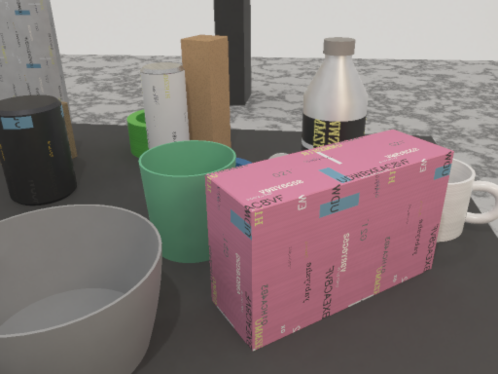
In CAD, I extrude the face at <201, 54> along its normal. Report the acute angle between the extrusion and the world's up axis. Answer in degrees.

90

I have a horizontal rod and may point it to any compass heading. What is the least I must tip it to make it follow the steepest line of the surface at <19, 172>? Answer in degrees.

90

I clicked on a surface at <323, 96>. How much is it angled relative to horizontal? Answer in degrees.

62

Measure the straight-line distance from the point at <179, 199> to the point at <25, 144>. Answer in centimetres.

21.1

